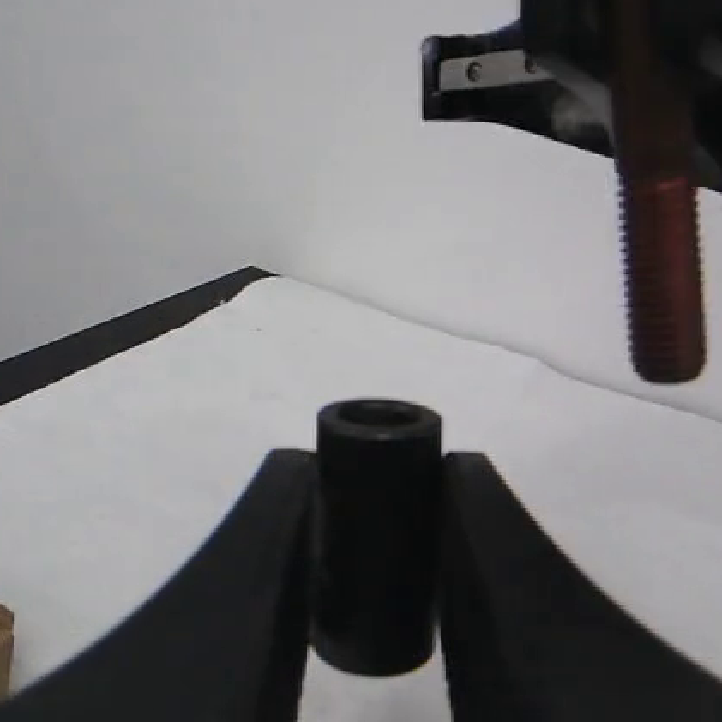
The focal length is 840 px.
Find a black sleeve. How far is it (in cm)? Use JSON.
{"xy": [378, 568], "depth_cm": 10.6}
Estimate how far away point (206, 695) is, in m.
0.063
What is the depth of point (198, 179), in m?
0.895
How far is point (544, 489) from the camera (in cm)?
58.4
